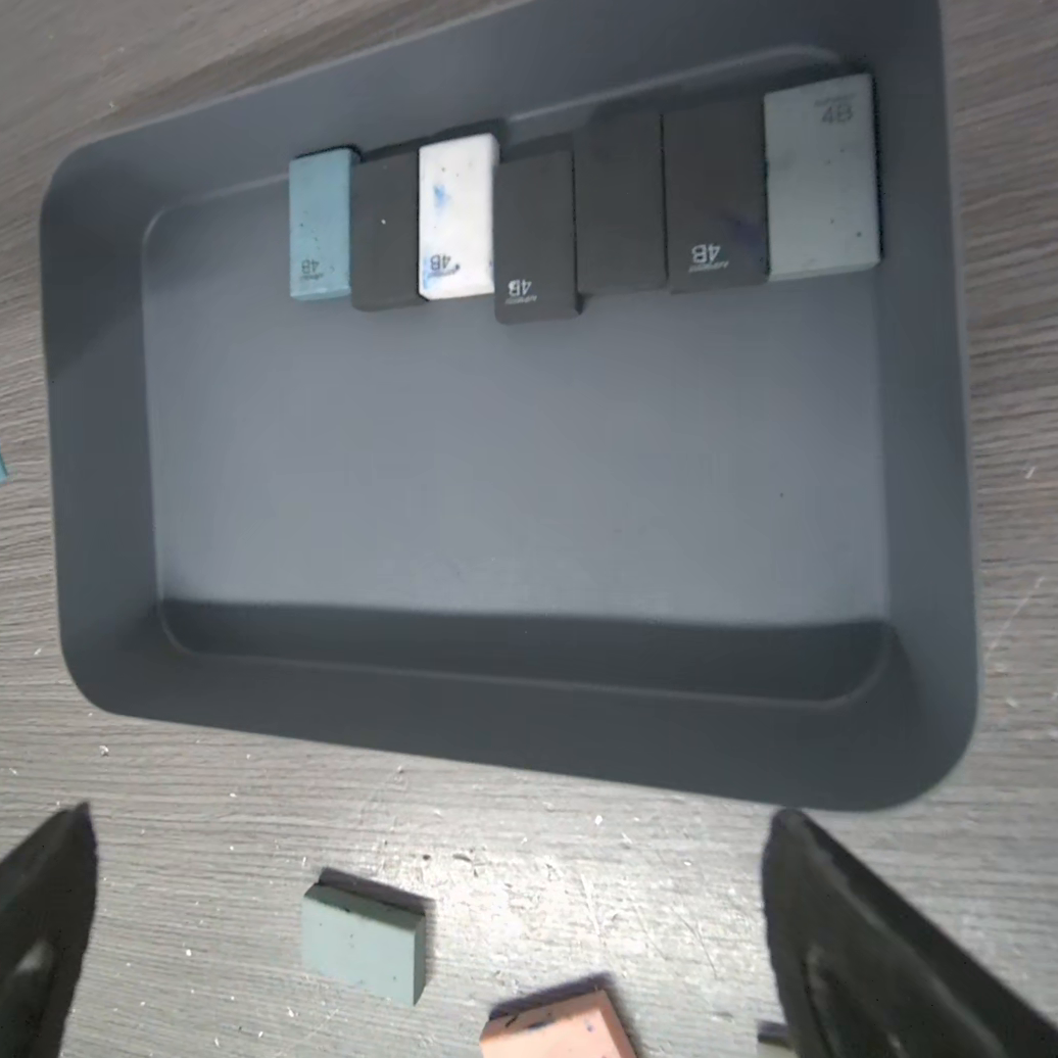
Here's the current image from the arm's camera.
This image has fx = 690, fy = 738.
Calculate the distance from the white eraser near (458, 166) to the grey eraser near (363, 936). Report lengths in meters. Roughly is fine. 0.24 m
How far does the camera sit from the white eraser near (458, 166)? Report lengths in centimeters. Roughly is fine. 22 cm
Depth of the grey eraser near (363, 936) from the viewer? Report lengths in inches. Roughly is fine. 9 in
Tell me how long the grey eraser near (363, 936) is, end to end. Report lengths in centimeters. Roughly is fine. 5 cm
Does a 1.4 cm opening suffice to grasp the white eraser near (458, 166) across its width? no
